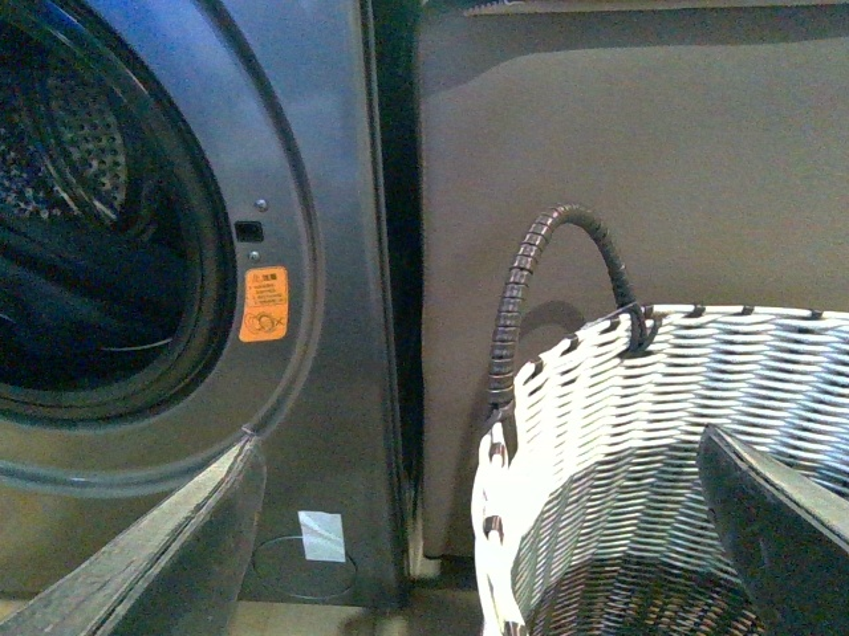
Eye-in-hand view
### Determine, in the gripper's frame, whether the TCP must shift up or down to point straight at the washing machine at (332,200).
The gripper should go down.

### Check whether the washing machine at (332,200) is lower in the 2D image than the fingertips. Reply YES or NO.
NO.

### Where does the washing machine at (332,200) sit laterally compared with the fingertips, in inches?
2.7 in left, approximately.

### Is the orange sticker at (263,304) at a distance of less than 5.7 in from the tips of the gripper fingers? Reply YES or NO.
NO

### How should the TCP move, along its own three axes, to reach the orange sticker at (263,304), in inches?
Go 4.9 in left, 4.3 in down and 10.3 in forward.

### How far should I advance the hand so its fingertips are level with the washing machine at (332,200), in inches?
Approximately 10.0 in.

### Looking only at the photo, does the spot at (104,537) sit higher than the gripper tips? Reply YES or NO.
NO.

